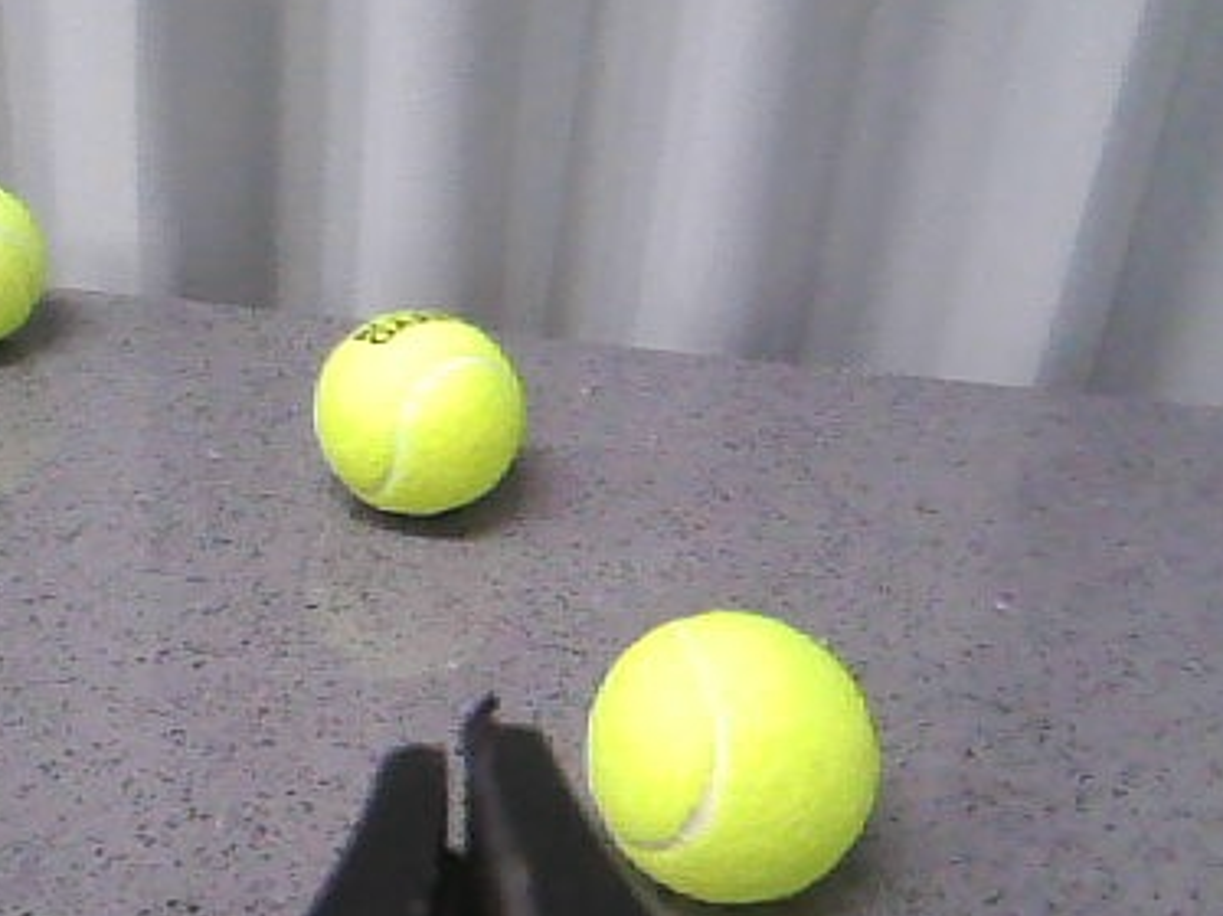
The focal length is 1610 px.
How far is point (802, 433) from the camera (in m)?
0.60
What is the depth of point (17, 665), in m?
0.45
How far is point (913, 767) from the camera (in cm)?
43.3
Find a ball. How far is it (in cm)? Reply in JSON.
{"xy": [734, 763], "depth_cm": 35.2}
